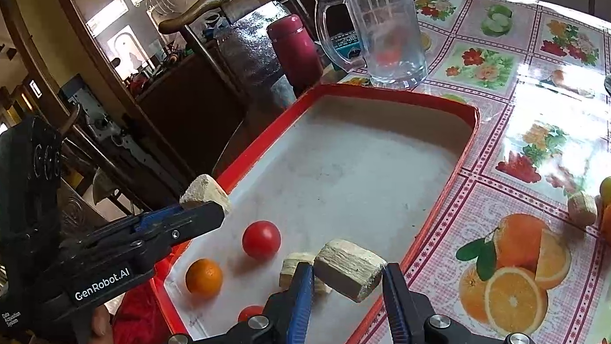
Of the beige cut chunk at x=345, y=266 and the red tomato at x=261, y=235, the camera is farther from the red tomato.
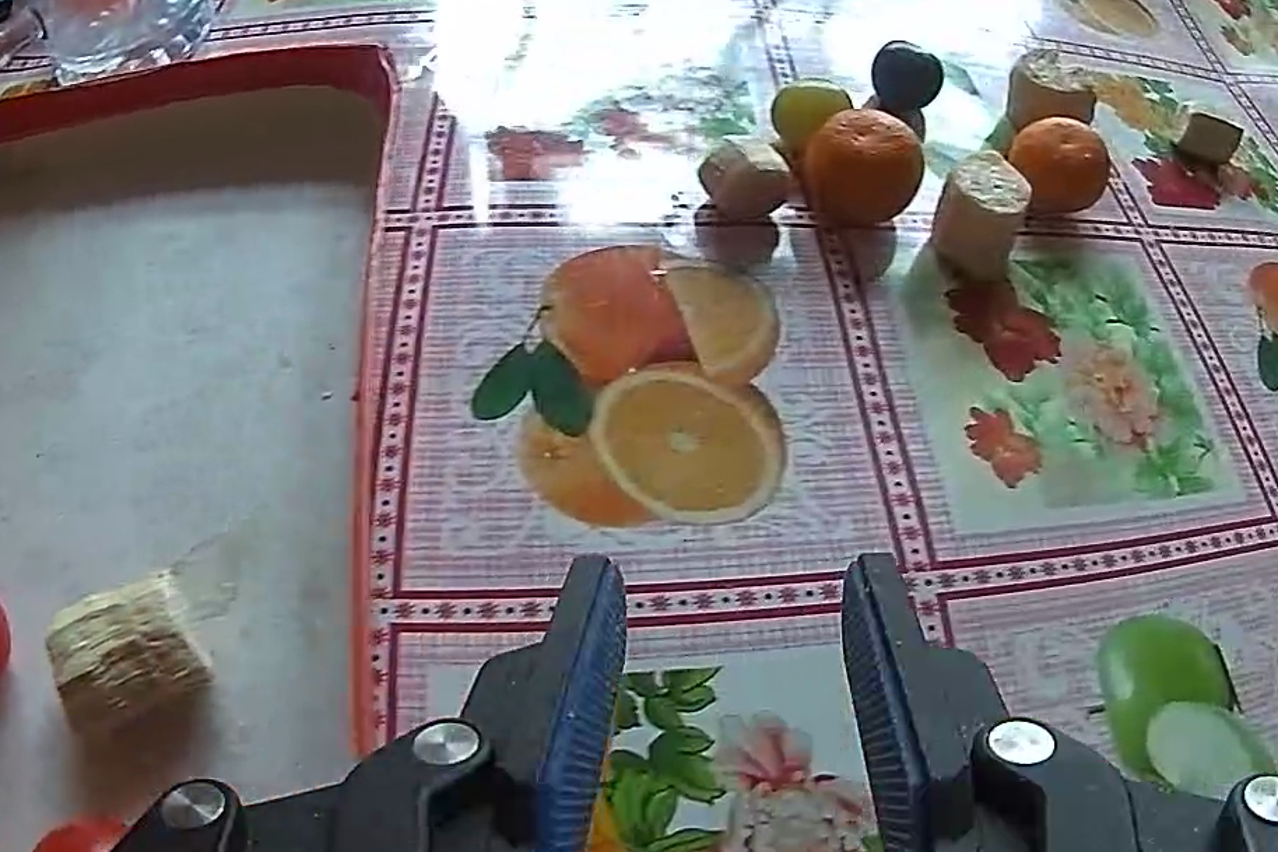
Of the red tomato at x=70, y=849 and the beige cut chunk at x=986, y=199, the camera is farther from the beige cut chunk.
